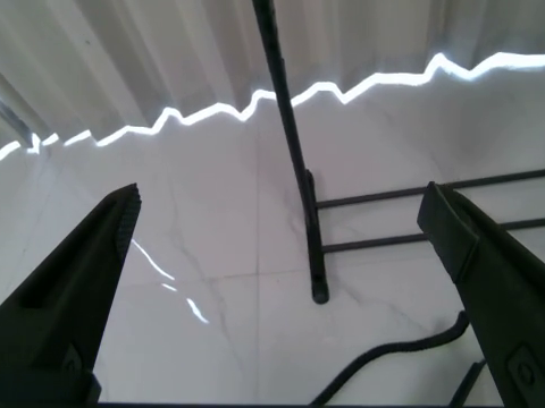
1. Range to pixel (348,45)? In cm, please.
116.5 centimeters.
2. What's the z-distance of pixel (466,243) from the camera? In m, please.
0.195 meters.
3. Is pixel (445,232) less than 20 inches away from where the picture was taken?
Yes.
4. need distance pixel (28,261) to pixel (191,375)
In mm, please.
673 millimeters.
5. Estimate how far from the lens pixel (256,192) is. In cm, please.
108.3 centimeters.
